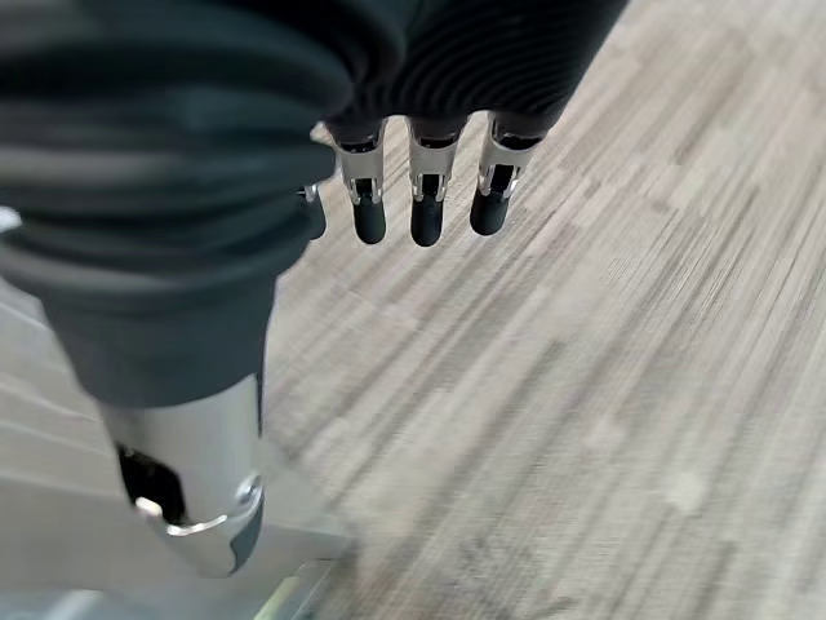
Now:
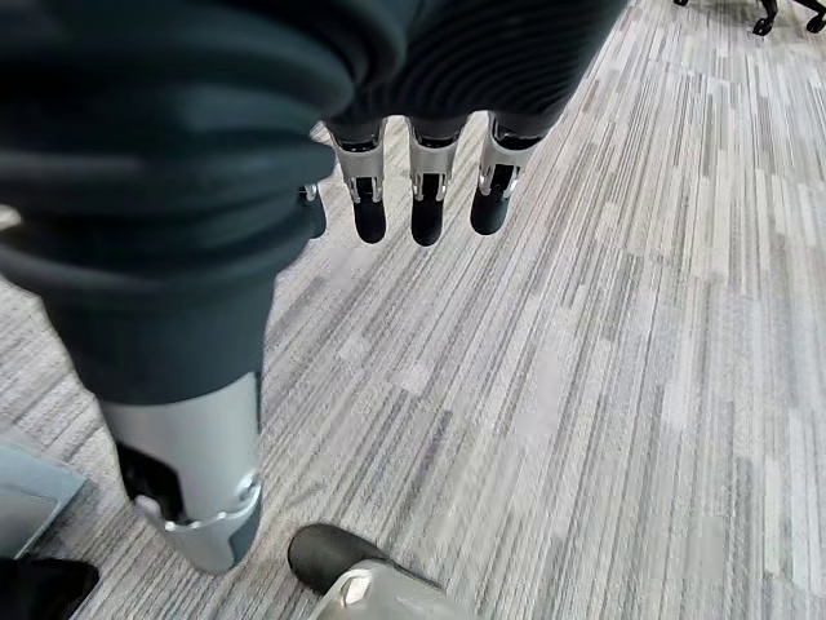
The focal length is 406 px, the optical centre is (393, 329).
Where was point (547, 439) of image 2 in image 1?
out of view
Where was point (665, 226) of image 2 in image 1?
out of view
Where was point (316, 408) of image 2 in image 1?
[608, 512]
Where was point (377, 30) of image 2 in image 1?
on the gripper
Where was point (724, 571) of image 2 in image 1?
out of view
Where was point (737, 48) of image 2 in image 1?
out of view
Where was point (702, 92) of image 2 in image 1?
out of view
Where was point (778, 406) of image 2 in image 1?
out of view
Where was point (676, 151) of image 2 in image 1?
out of view
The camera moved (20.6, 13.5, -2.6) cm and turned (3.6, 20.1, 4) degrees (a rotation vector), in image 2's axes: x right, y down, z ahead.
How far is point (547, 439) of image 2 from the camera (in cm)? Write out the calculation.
Match in image 1: out of view, so can't triangulate
Depth ≈ 59.8 cm
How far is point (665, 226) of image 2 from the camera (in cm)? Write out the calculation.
Match in image 1: out of view, so can't triangulate
Depth ≈ 82.3 cm
